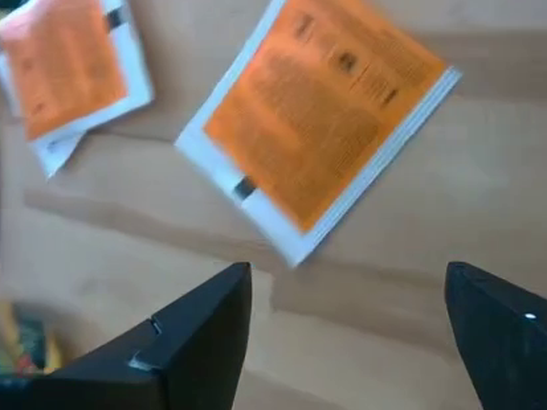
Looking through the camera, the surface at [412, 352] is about 13.7 cm away.
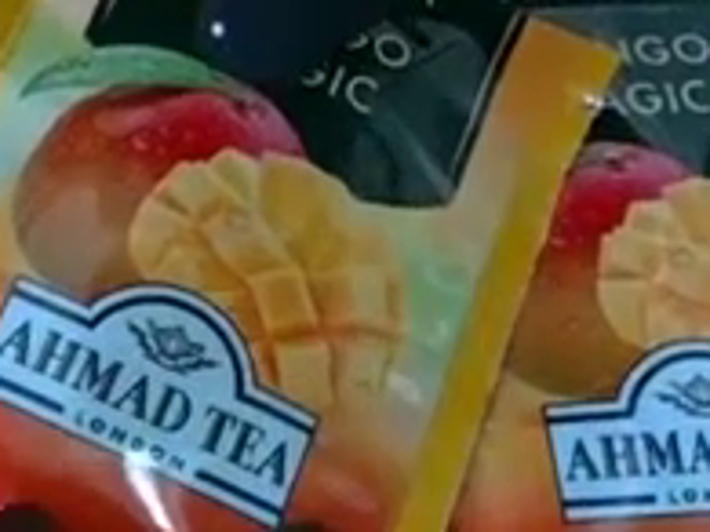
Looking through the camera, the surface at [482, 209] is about 13.2 cm away.
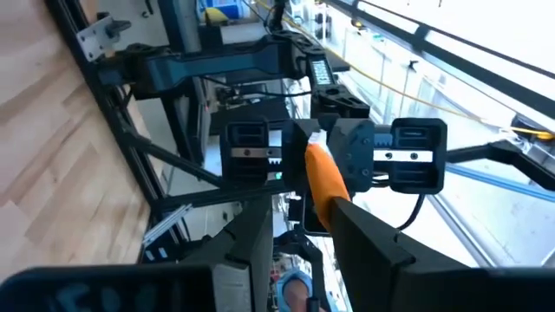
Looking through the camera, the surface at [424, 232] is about 306.1 cm away.
